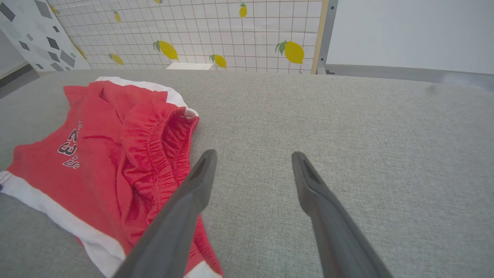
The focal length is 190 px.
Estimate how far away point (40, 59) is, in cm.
116.4
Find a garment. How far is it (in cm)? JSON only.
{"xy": [98, 176], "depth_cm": 17.1}
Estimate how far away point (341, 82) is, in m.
0.330
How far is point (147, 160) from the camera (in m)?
0.185
